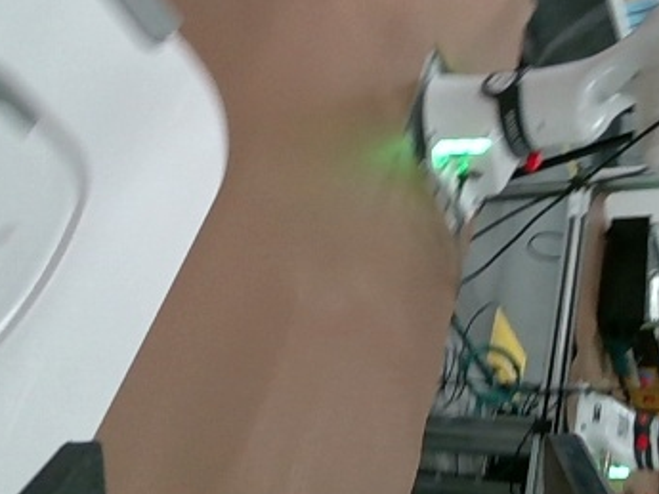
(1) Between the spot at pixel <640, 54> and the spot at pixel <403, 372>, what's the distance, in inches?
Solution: 19.8
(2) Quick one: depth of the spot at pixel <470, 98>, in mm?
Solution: 1025
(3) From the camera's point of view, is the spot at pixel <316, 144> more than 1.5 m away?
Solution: No.
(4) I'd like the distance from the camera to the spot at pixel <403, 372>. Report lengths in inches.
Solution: 37.9
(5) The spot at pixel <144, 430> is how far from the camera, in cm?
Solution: 59.2
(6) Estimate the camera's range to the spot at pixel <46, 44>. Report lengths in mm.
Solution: 344
